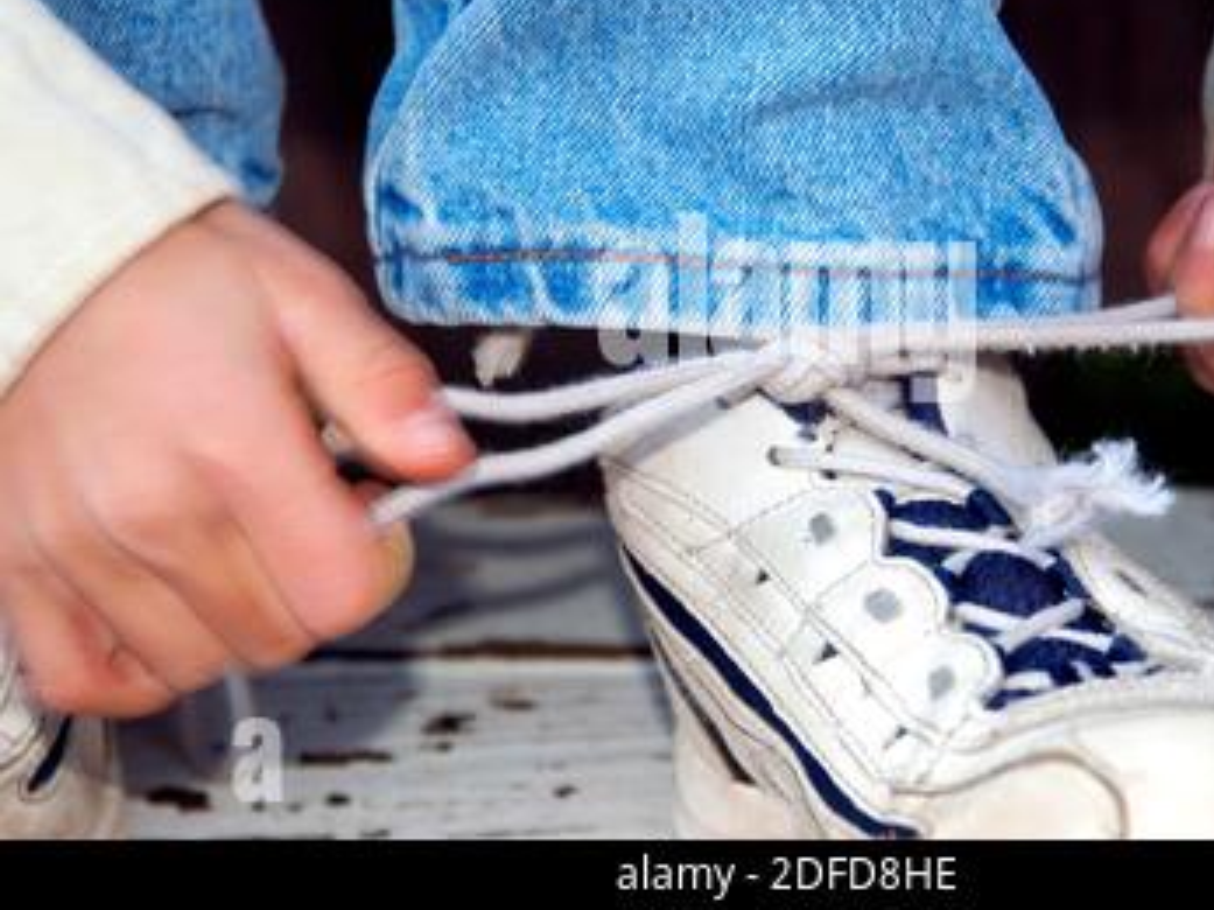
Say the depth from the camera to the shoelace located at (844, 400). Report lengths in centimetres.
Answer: 89.1 cm.
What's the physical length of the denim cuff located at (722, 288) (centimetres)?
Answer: 15.6 cm.
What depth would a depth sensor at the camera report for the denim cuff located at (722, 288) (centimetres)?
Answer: 87.2 cm.
